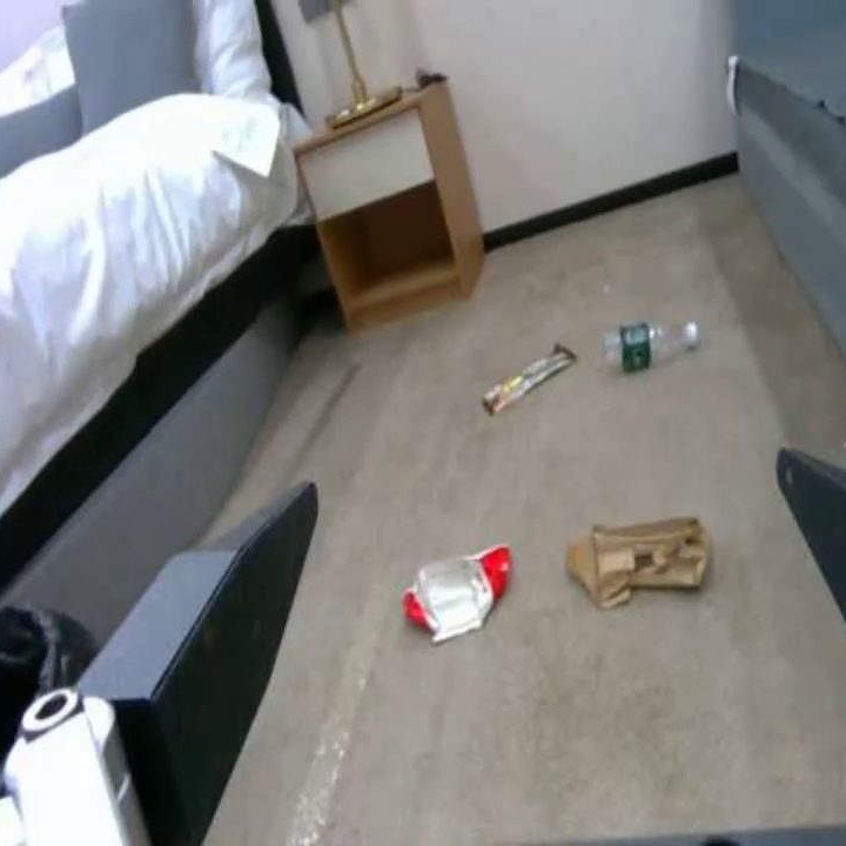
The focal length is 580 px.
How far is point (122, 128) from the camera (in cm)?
135.2
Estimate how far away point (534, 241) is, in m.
1.877
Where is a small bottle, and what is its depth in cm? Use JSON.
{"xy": [649, 344], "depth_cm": 108.5}
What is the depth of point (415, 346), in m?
1.560
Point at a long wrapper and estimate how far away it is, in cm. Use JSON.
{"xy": [529, 378], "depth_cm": 120.8}
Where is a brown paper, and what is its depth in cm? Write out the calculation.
Position in the image: (642, 561)
Edges: (569, 570), (709, 555)
Apparent size = sqrt((709 - 569)**2 + (570 - 555)**2) = 141 px
Physical size ~ 17.6 cm
Depth = focal length * physical size / apparent size = 580 * 17.6 / 141 = 72.4 cm
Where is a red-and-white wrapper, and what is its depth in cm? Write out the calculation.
Position in the image: (455, 590)
Edges: (406, 610), (509, 583)
Apparent size = sqrt((509 - 406)**2 + (610 - 583)**2) = 106 px
Physical size ~ 14.4 cm
Depth = focal length * physical size / apparent size = 580 * 14.4 / 106 = 78.8 cm
